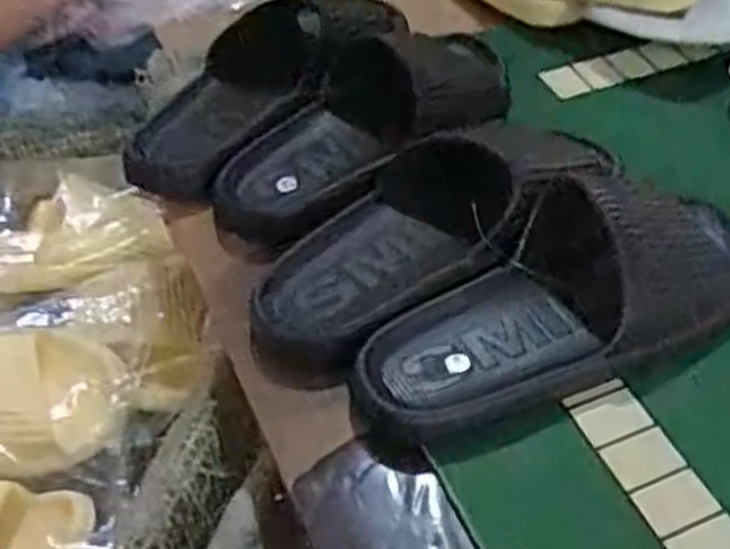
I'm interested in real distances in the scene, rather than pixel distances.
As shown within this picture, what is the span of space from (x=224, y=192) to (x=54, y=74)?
445 mm

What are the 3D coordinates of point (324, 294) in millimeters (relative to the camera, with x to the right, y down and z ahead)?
(-24, 13, 563)

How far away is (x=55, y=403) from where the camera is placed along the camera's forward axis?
57.6 cm

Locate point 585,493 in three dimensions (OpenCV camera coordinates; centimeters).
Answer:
(11.5, 11.4, 45.1)

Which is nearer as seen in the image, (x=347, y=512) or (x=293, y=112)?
(x=347, y=512)

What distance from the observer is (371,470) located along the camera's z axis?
472 mm

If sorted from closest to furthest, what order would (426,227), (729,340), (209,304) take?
(729,340), (426,227), (209,304)

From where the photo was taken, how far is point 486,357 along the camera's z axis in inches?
19.81

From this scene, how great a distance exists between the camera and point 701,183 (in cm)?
68.9

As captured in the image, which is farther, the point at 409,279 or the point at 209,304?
the point at 209,304

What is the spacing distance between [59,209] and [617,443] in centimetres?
52.1

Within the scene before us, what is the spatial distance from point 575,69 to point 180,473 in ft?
1.506

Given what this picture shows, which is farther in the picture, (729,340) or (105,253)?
(105,253)

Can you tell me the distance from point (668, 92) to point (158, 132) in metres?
0.408

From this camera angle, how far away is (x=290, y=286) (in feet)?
1.866

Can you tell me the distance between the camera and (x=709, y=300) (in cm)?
52.9

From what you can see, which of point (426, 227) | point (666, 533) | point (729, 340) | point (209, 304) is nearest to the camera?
point (666, 533)

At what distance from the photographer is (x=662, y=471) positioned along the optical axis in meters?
0.460

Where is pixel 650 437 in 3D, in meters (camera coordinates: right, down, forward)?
(0.157, 0.089, 0.475)

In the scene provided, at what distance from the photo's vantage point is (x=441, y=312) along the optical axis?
20.56 inches

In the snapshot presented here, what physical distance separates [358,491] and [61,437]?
21.8 cm

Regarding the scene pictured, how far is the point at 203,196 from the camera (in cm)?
66.0

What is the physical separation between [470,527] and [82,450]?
0.267 meters
